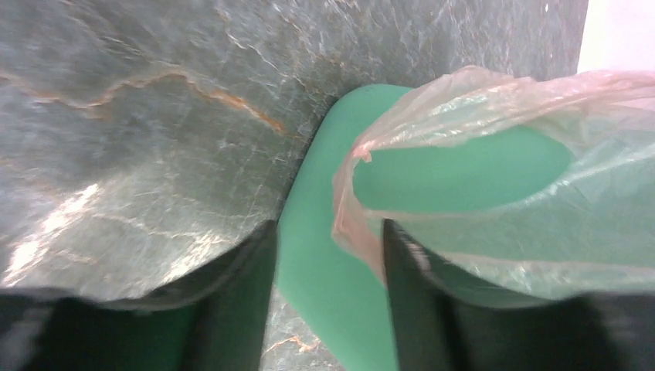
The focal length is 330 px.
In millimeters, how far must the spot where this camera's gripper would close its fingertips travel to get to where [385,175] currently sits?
38

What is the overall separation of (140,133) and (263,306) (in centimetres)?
10.5

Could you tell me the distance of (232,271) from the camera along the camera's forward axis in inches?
3.56

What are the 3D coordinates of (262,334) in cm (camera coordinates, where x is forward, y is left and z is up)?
(11.8, 2.5, -5.3)

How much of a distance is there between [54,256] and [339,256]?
14.0 cm

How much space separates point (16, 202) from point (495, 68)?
434mm

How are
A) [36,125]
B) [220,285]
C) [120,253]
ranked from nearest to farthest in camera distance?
[220,285] → [36,125] → [120,253]

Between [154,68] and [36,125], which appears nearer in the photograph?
[36,125]

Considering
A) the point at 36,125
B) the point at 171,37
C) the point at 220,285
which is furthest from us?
the point at 171,37

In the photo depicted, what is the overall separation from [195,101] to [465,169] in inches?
5.36

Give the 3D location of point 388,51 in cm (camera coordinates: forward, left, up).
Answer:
(25.6, -4.3, 10.4)

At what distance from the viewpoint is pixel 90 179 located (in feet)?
0.503

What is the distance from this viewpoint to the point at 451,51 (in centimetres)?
31.5

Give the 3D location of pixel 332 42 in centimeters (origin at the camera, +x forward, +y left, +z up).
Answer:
(21.8, 0.0, 9.4)

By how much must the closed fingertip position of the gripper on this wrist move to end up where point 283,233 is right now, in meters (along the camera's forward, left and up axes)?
(0.084, 0.033, -0.014)

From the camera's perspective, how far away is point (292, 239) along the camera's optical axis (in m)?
0.224

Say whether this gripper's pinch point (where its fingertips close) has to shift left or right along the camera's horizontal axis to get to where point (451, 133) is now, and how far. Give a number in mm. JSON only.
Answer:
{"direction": "right", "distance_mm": 52}

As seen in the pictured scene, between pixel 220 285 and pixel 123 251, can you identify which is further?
pixel 123 251

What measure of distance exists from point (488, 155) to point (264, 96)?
12.9 cm

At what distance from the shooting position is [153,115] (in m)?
0.162

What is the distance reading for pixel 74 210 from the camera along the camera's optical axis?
0.153m

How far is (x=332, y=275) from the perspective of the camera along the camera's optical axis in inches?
7.65

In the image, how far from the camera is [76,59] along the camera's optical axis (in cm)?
13.5

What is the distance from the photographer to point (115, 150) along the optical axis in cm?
15.6

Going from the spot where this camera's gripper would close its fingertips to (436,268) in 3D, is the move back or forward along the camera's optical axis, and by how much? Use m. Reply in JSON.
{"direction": "back", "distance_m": 0.057}

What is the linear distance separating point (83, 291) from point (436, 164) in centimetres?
18.6
